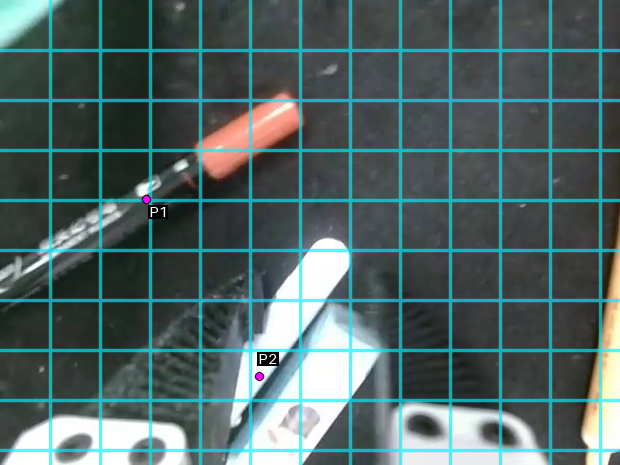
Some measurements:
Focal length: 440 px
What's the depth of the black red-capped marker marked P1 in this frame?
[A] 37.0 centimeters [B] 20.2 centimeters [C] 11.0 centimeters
[C]
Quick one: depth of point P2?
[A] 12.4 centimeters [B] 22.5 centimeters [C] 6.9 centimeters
[A]
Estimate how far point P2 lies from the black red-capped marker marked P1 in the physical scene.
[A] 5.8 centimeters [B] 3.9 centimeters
[A]
